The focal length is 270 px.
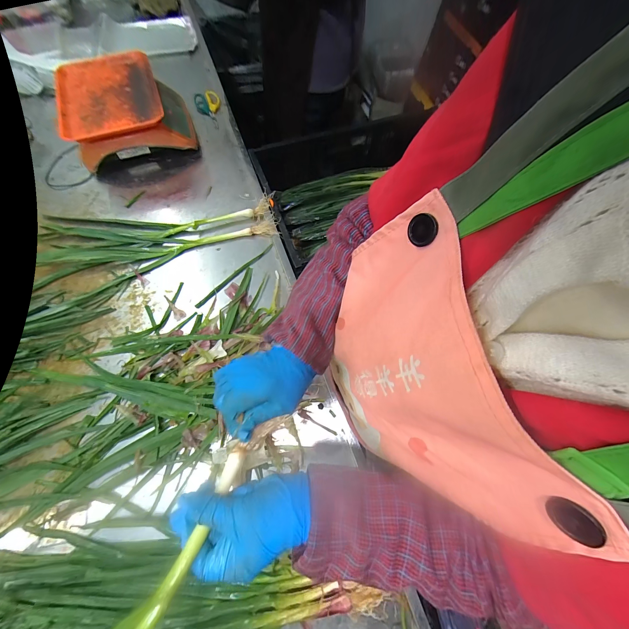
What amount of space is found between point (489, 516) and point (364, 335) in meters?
0.17

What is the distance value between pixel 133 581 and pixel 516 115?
0.71 metres

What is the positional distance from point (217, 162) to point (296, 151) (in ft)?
0.75

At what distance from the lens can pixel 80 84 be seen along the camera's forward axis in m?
0.72

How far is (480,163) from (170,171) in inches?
33.35

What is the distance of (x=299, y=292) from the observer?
0.36 m

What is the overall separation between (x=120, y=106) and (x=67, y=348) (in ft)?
2.05

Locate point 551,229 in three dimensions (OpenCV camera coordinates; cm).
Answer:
(12.0, -4.3, 13.6)

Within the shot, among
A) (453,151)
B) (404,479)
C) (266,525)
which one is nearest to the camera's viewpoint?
(453,151)

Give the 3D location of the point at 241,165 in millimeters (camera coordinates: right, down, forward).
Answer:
(-204, -419, 751)

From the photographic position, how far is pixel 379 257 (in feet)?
0.81

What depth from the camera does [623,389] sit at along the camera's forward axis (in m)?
0.12

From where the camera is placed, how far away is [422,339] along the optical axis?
7.50 inches

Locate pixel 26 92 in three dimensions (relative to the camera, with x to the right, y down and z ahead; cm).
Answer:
(-88.4, -68.2, 82.3)

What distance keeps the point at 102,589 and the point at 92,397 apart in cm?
30.2

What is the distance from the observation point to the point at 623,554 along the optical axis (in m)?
0.13

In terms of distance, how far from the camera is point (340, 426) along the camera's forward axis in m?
0.52

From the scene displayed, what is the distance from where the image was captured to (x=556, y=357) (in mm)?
141

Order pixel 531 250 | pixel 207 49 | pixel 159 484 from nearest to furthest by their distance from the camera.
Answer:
pixel 531 250
pixel 159 484
pixel 207 49

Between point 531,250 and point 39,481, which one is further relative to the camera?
point 39,481

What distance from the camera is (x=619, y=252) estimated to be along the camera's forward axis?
117 millimetres

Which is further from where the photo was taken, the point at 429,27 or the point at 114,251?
the point at 429,27

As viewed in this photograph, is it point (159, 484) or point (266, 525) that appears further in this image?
point (159, 484)
